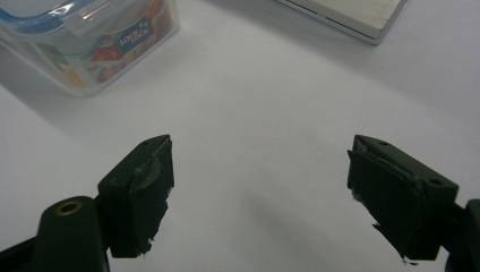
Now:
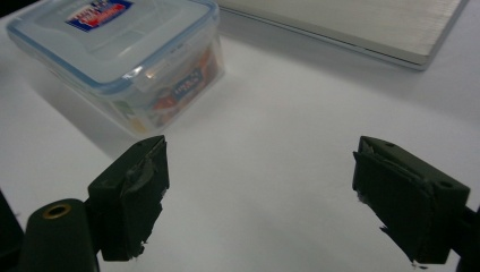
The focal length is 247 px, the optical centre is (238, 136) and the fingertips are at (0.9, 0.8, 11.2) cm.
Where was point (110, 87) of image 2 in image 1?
[31, 24]
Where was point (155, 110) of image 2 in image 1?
[95, 62]
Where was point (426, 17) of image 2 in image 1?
out of view
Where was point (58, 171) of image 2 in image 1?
out of view
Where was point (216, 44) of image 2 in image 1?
out of view
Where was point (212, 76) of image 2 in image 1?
[165, 30]
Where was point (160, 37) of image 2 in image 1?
out of view
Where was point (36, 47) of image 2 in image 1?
out of view
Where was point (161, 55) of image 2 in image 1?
out of view
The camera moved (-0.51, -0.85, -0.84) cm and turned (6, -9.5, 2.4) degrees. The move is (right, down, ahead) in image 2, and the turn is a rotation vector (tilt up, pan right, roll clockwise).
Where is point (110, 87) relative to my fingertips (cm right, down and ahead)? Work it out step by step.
Same point in image 1: (31, 24)
Lens distortion: small
Without the rotation = (31, 24) rotated by (-6, 9.5, -2.4) degrees = (95, 71)
Disparity in y = 71 − 87 = -16 px
Pixels from centre = 71 − 136 = -65 px
Depth = (focal length × move down − pixels from centre × move ahead) ÷ disparity = (247 × (-0.85) − (-65) × (-0.84)) ÷ (-16) = (-209.95 − 54.6) ÷ (-16) = -264.55 ÷ (-16) = 16.5 cm
Right of the camera = (x − centre x) × depth ÷ focal length = (110 − 238) × 16.5 ÷ 247 = -8.6 cm
Down from the camera = (y − centre y) × depth ÷ focal length = (87 − 136) × 16.5 ÷ 247 = -3.3 cm
From the fingertips = (right, down, depth) − fingertips = (-8.6, -3.3, 16.5) − (0.9, 0.8, 11.2) = (-9.5, -4.1, 5.3) cm
Between the fingers? no
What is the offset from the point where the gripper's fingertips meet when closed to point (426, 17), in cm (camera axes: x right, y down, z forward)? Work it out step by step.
Same point in image 1: out of view, so can't triangulate
Depth by eye ≈ 23.4 cm
Right of the camera ≈ 18.0 cm
Down from the camera ≈ -11.4 cm
From the fingertips = (right, down, depth) − fingertips = (18.0, -11.4, 23.4) − (0.9, 0.8, 11.2) = (17.1, -12.2, 12.2) cm
Between the fingers? no
